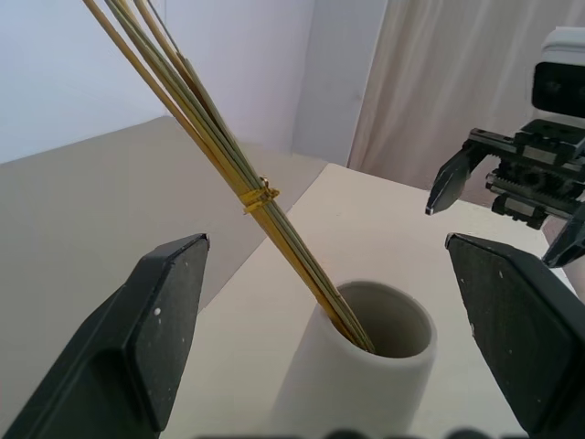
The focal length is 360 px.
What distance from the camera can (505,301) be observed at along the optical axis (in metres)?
0.075

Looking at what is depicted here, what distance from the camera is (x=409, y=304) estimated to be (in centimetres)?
18.1

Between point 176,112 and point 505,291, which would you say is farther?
point 176,112

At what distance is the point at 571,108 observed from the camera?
0.707ft

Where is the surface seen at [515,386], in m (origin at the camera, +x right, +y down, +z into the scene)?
(0.045, 0.033, 0.072)

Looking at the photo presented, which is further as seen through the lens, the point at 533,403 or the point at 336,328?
the point at 336,328

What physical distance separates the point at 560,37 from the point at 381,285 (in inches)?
6.95

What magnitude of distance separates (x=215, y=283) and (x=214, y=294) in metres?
0.017

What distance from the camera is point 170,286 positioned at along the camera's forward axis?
72 millimetres

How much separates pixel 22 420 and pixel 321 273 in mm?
106

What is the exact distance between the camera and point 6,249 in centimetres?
36.3

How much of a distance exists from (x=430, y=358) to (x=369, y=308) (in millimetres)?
40

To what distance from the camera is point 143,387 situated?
0.063 m

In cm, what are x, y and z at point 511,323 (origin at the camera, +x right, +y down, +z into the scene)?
(4.5, 2.1, 7.3)

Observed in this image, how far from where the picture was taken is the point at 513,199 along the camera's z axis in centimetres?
23.9

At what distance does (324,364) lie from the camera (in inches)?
6.12

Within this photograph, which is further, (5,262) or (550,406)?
(5,262)

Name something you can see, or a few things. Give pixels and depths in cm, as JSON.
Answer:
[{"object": "tall vase", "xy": [366, 370], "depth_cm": 14.8}]
